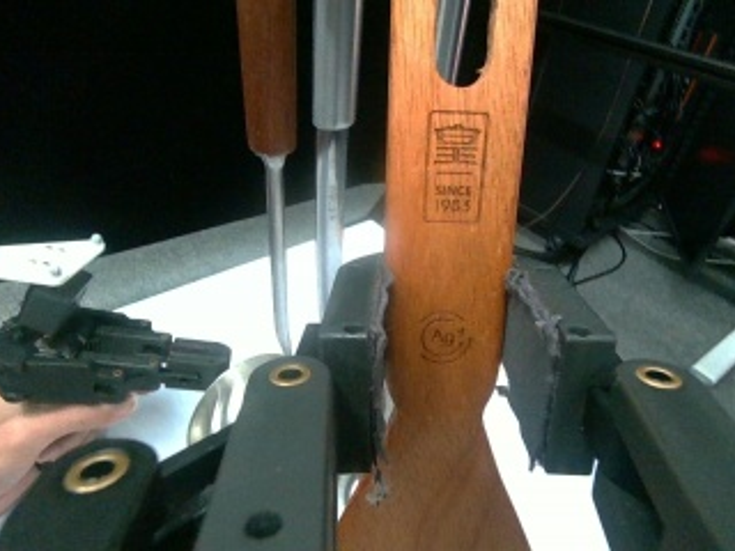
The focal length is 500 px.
The point at (49, 306) has a depth from the camera of 0.310 m.
The point at (47, 177) has a depth from the camera of 1.163 m.
The spatula seen at (458, 173) has a depth from the camera of 0.082 m.
The point at (556, 115) has a depth from the camera of 1.510 m.
The point at (566, 444) has a depth from the camera of 0.074 m.
The point at (694, 368) has a depth from the camera of 1.305 m.
